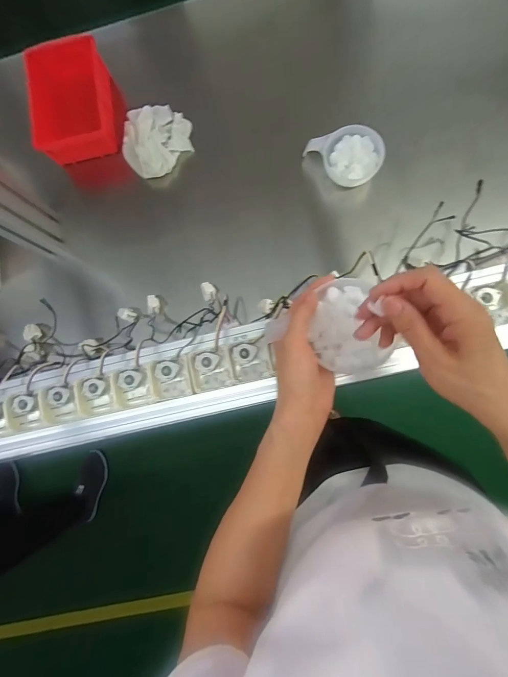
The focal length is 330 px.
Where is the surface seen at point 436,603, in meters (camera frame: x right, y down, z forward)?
(0.099, 0.144, 0.181)

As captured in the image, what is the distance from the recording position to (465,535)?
21.7cm

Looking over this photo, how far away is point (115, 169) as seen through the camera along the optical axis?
30.31 inches

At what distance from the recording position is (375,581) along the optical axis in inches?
7.86

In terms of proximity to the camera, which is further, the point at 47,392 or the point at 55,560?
the point at 55,560

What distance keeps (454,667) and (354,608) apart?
0.165ft

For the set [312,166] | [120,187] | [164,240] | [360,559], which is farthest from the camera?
[164,240]

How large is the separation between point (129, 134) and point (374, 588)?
731mm

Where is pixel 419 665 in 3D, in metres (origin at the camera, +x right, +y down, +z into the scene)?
(0.079, 0.156, 0.159)

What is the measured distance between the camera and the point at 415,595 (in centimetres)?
18.7

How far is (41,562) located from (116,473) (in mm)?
332

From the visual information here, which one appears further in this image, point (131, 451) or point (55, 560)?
point (131, 451)

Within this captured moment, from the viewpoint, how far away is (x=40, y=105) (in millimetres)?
607

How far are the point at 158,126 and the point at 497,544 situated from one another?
0.76 meters

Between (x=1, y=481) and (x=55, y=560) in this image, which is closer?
(x=55, y=560)

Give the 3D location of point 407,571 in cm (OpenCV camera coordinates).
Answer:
(9.3, 14.1, 20.1)

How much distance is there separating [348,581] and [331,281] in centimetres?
24.8

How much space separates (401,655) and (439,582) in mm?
46

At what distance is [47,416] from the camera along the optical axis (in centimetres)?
43.8

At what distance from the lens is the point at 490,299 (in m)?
0.40

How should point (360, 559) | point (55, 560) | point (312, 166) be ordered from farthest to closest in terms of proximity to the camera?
point (55, 560) → point (312, 166) → point (360, 559)

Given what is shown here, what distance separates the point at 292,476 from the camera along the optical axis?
1.033ft

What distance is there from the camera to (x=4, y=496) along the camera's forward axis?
1.25 m
